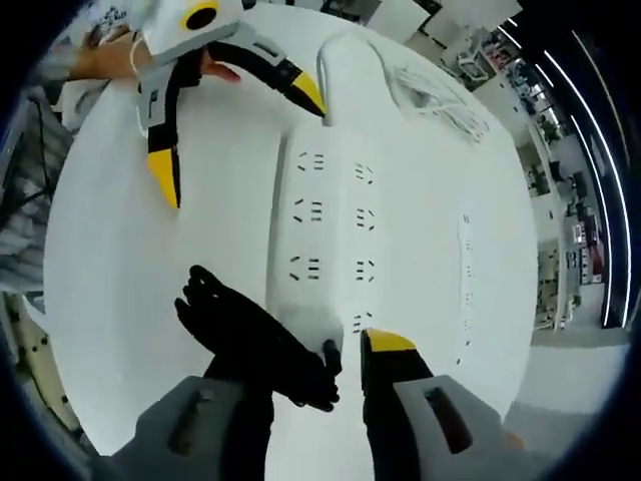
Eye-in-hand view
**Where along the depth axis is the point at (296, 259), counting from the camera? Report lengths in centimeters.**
About 16.8 cm.

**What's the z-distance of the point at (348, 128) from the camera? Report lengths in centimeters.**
23.3 cm, roughly.

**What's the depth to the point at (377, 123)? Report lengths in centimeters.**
The camera is 25.4 cm from the point at (377, 123).

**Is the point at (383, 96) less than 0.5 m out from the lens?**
yes

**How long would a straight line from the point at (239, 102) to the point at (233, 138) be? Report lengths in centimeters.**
5.7 cm

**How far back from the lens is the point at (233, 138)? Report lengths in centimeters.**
19.2 cm from the camera.

